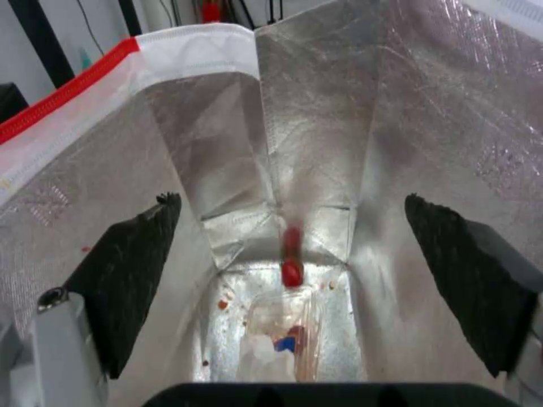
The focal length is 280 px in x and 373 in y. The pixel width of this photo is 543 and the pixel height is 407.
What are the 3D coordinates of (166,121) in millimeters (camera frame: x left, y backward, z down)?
(101, -261, -58)

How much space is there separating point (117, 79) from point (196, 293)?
0.224 metres

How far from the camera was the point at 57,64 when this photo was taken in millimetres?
739

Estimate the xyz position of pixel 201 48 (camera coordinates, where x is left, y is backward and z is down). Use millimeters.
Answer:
(61, -233, -99)

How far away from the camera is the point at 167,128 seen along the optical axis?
264 millimetres

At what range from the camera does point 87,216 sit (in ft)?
0.721

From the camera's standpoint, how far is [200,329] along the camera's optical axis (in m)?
0.360

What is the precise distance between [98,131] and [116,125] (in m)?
0.016

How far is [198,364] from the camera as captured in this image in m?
0.347

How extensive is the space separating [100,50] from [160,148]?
37.71 inches

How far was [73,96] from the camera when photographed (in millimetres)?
194

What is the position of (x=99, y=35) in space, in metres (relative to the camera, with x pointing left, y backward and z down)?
(0.629, -0.988, -0.456)

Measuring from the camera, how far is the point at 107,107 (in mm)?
213

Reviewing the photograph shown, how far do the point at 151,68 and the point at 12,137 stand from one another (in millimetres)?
102

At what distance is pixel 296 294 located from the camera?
1.271ft

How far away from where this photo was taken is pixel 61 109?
7.45 inches

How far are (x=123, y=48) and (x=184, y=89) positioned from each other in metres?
0.051
